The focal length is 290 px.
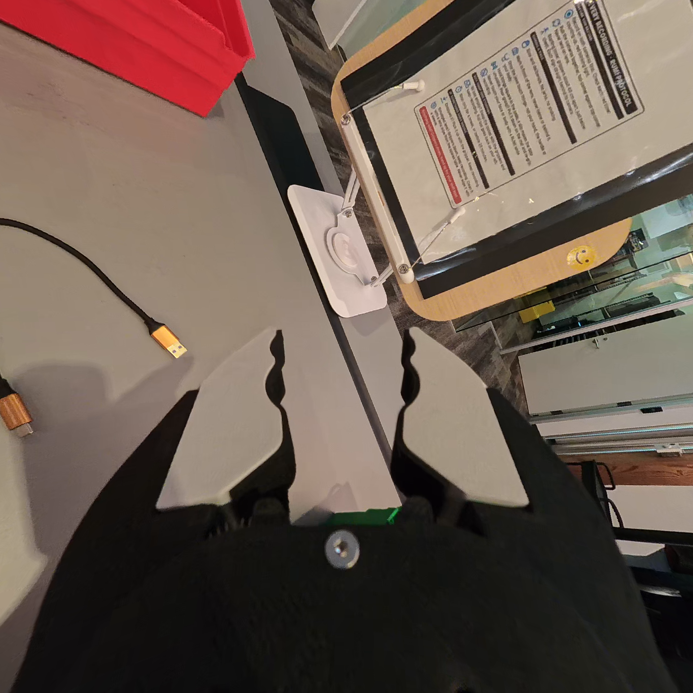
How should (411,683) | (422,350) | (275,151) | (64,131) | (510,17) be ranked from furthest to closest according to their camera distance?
(275,151), (510,17), (64,131), (422,350), (411,683)

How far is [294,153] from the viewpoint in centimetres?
48.9

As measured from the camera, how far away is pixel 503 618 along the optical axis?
0.043 meters

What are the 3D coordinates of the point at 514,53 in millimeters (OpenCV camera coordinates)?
(172, -301, 298)

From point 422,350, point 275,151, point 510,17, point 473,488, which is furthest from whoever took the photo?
point 275,151

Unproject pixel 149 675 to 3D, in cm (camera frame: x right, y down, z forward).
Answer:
(-2.6, 4.3, 3.8)

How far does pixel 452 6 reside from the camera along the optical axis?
1.025 ft

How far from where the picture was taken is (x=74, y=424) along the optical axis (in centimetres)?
20.8

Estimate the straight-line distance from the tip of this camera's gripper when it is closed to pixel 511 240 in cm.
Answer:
27.7

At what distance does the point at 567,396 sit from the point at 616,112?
164.69 inches

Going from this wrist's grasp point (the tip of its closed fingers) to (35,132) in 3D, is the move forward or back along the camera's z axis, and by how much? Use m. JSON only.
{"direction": "forward", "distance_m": 0.095}

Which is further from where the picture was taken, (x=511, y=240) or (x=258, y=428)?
(x=511, y=240)

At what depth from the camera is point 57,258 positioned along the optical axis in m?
0.227

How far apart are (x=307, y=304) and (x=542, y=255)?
287mm

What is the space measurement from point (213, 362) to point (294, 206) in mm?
280

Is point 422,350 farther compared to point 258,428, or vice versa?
point 422,350

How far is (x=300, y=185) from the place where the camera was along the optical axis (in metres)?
0.480

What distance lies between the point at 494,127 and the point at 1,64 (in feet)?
1.466

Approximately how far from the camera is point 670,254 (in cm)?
366.5

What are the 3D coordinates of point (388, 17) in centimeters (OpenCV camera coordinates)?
(37.5, -291.5, 257.4)

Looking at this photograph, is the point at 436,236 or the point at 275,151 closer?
the point at 436,236

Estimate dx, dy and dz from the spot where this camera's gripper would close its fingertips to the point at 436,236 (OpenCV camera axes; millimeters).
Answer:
(103, -117, 183)

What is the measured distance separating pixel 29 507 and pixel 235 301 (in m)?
0.224

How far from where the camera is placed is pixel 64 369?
8.36 inches

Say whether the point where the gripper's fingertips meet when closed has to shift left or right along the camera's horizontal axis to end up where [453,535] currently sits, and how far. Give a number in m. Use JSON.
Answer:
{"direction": "right", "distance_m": 0.021}

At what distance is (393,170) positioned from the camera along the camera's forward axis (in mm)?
347

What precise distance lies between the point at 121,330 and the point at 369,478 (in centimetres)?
33.4
